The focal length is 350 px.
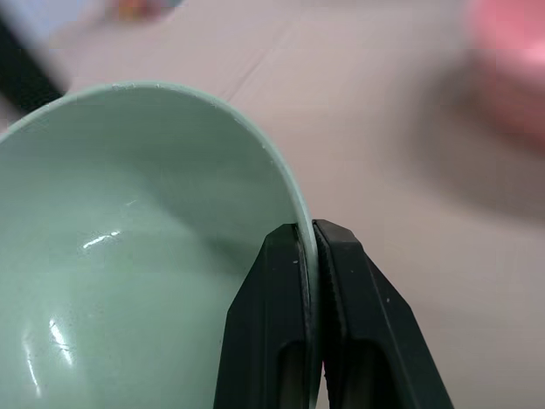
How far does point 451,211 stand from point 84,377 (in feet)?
0.558

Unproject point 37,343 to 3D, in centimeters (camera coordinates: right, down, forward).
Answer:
(-8.8, 5.2, 12.8)

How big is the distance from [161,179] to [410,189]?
122 millimetres

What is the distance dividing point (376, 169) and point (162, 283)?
126 mm

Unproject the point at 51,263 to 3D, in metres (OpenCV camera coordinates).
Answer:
(-0.087, 0.023, 0.135)

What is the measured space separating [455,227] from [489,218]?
15mm

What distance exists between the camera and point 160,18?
0.420m

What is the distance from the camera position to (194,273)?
0.126m

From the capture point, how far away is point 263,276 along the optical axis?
6.7cm

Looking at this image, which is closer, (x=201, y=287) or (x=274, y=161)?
(x=274, y=161)

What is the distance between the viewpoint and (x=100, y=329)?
12.9cm

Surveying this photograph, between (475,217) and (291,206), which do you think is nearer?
(291,206)

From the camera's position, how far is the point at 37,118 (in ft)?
0.362

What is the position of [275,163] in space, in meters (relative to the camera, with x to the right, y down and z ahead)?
(0.001, -0.010, 0.087)

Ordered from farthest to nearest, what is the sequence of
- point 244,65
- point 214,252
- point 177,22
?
point 177,22 → point 244,65 → point 214,252

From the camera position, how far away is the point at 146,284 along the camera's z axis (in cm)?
12.9

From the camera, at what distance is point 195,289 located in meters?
0.124

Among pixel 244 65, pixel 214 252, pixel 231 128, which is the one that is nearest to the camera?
pixel 231 128

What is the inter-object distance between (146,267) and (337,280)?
0.291 ft

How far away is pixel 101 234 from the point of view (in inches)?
5.41

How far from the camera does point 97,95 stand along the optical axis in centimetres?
10.7

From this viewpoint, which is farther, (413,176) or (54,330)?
(413,176)

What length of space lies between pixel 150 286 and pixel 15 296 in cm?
5.3
